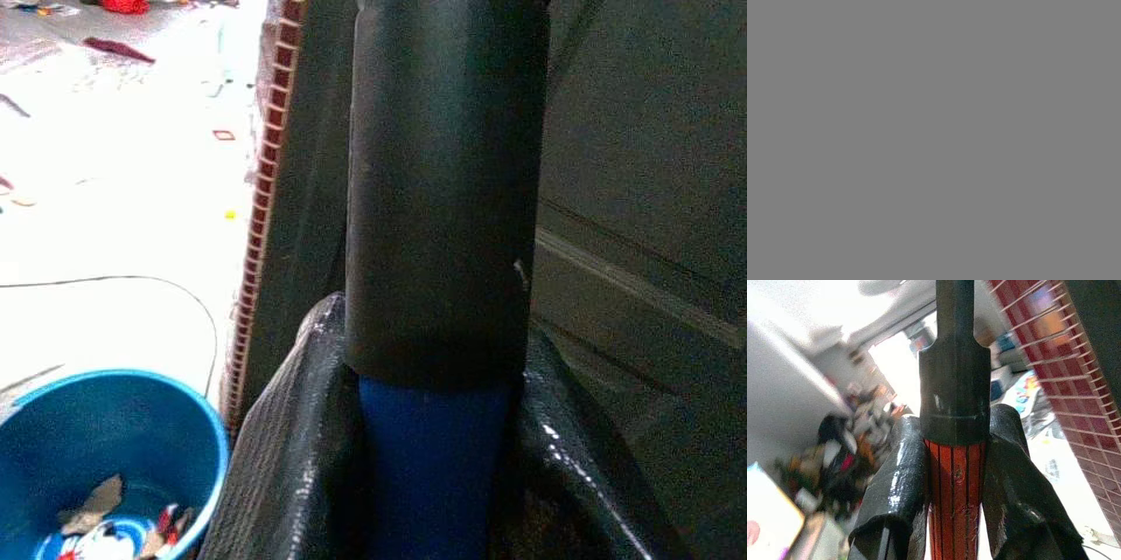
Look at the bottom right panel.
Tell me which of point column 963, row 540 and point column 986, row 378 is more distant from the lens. point column 963, row 540
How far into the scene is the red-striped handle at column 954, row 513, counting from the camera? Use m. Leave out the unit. 0.085
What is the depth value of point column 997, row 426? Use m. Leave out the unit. 0.083
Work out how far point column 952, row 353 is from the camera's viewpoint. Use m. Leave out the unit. 0.065
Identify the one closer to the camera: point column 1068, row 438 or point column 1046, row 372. point column 1046, row 372
